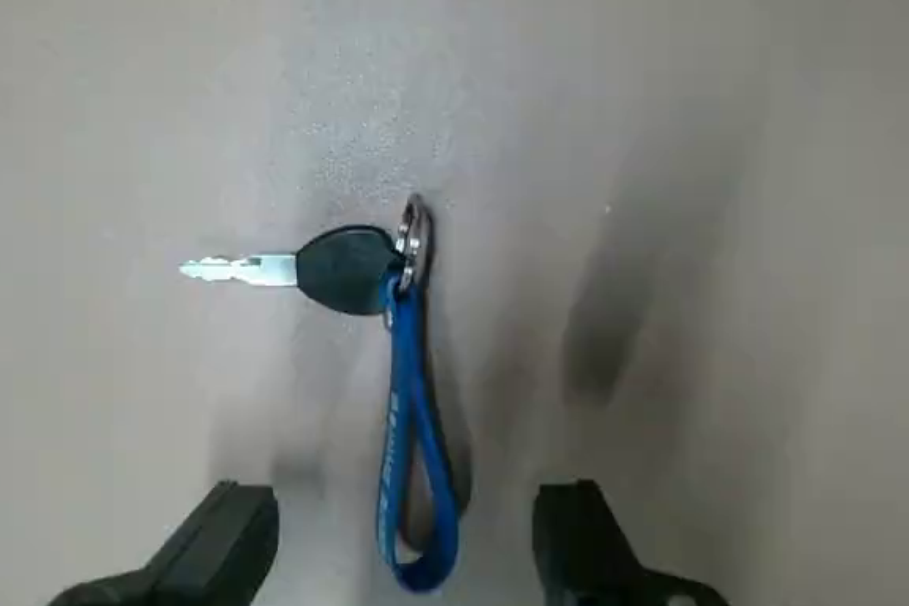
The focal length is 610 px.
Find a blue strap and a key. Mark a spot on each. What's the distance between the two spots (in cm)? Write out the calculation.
Blue strap: pixel (426, 573), depth ~ 19.1 cm
Key: pixel (341, 267), depth ~ 18.4 cm
Gap in the image plane ~ 9.9 cm
Depth gap = 19.1 - 18.4 = 0.7 cm
Straight-line distance = sqrt(gap in the image plane**2 + depth gap**2) = sqrt(9.9**2 + 0.7**2) = 9.9 cm
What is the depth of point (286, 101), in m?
0.183
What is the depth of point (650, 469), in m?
0.194
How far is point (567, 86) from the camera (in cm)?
18.2
